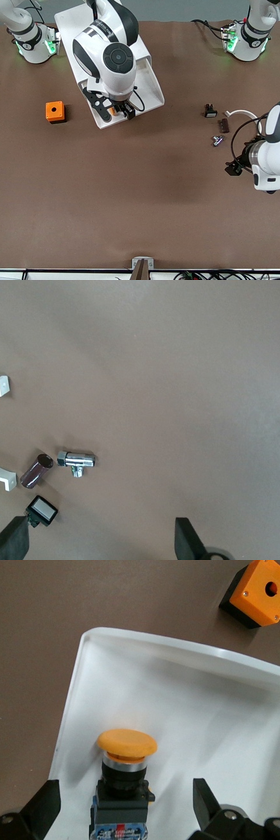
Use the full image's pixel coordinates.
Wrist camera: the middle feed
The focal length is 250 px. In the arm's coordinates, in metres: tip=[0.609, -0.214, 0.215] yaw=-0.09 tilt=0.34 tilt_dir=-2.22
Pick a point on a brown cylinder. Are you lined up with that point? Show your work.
Brown cylinder: at (36, 471)
Going straight down, the gripper lands at: (137, 424)
Offset right in the image ≈ -0.161 m
Offset up in the image ≈ -0.081 m
Image right, in the arm's axes = (cos(yaw), sin(yaw)) = (cos(-0.09), sin(-0.09)) = (0.996, -0.090)
Image up, in the arm's axes = (-sin(yaw), cos(yaw)) = (0.090, 0.996)
Move = offset right × image right + offset up × image up = -0.161 × (0.996, -0.090) + (-0.081) × (0.090, 0.996) = (-0.168, -0.066) m
New position = tip + move = (0.609, -0.214) + (-0.168, -0.066) = (0.441, -0.280) m
Length of the move = √((-0.168)² + (-0.066)²) = 0.180 m
Lined up (within 0.02 m)? 0.180 ≥ 0.02, so no
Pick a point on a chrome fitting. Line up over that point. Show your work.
Chrome fitting: at (76, 460)
Going straight down, the gripper lands at: (137, 424)
Offset right in the image ≈ -0.092 m
Offset up in the image ≈ -0.059 m
Image right, in the arm's axes = (cos(yaw), sin(yaw)) = (cos(-0.09), sin(-0.09)) = (0.996, -0.090)
Image up, in the arm's axes = (-sin(yaw), cos(yaw)) = (0.090, 0.996)
Move = offset right × image right + offset up × image up = -0.092 × (0.996, -0.090) + (-0.059) × (0.090, 0.996) = (-0.097, -0.050) m
New position = tip + move = (0.609, -0.214) + (-0.097, -0.050) = (0.512, -0.264) m
Length of the move = √((-0.097)² + (-0.050)²) = 0.109 m
Lined up before moving (within 0.02 m)? 0.109 ≥ 0.02, so no
